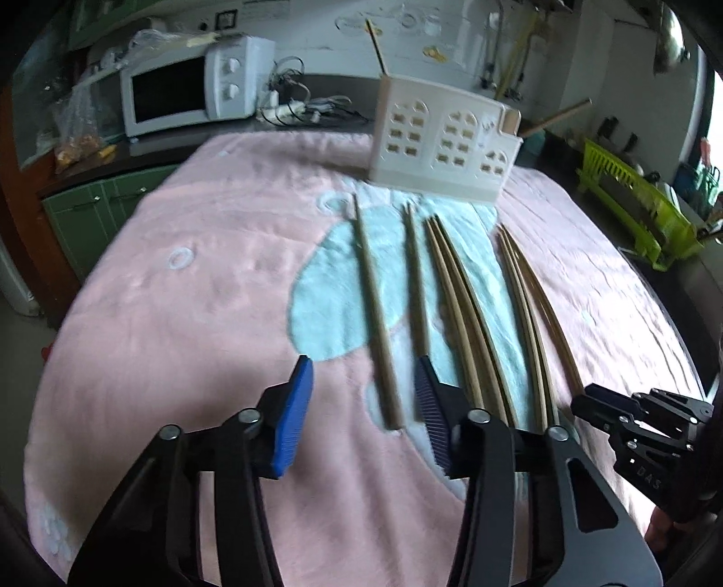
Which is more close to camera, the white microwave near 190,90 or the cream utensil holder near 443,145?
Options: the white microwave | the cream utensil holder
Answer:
the cream utensil holder
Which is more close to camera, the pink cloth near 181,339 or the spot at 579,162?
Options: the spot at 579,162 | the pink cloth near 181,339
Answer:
the pink cloth near 181,339
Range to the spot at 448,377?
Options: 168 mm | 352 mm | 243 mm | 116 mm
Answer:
168 mm
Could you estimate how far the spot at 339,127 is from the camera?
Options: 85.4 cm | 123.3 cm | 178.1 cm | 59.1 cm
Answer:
59.1 cm
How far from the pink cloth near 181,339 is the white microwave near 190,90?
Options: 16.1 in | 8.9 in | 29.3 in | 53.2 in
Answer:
29.3 in
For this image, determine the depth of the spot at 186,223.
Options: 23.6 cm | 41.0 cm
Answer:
23.6 cm
